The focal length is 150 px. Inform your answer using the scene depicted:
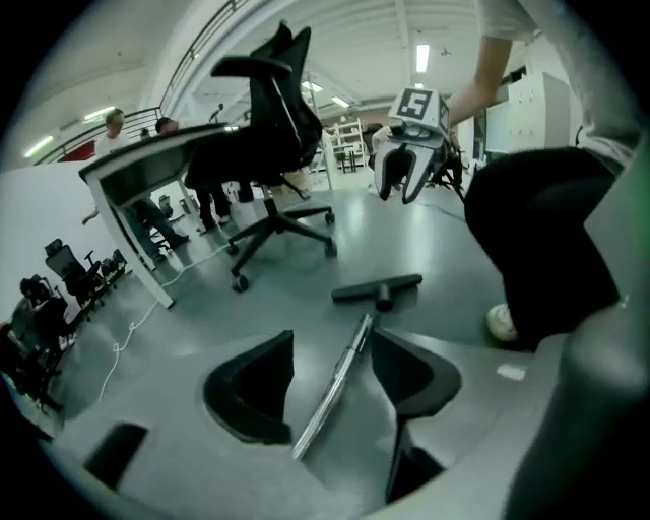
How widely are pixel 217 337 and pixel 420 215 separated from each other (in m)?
1.07

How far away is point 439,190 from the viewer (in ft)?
3.66

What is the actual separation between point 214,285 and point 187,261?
0.64 meters

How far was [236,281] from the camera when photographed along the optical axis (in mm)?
508

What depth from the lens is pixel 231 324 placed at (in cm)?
41.9

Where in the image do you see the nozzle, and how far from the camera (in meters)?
(378, 290), 0.387 meters

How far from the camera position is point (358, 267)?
535 millimetres

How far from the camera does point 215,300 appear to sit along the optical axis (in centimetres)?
52.3

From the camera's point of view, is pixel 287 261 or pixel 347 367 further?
pixel 287 261

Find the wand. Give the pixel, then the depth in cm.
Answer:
(334,382), 23.3 cm

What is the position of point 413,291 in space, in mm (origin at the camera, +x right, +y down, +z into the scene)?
(246, 97, 404)

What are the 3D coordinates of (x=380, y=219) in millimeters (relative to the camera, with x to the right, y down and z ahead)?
(285, -213, 808)

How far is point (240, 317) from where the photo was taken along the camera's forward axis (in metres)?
0.44

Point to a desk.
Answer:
(152, 172)

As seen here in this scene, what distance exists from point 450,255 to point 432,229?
0.21 m

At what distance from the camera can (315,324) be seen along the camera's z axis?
15.13 inches

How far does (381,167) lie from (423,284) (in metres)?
0.35

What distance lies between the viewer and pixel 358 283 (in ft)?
1.55

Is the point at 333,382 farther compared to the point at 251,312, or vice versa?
the point at 251,312

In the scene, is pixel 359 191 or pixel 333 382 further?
pixel 359 191
